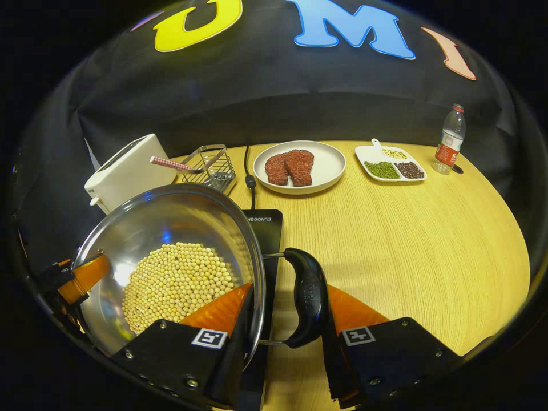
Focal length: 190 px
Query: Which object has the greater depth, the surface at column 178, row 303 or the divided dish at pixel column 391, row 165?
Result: The divided dish at pixel column 391, row 165
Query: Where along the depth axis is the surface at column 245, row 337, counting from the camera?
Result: ~7.4 centimeters
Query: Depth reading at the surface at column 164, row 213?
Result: ~21.7 centimeters
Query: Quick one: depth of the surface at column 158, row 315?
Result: ~13.8 centimeters
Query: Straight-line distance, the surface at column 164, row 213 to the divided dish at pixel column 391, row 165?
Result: ~45.4 centimeters
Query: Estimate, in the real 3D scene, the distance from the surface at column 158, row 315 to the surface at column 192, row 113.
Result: ~56.9 centimeters
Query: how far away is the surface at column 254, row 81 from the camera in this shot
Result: ~37.5 centimeters
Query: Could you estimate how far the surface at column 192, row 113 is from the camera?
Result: ~45.8 centimeters
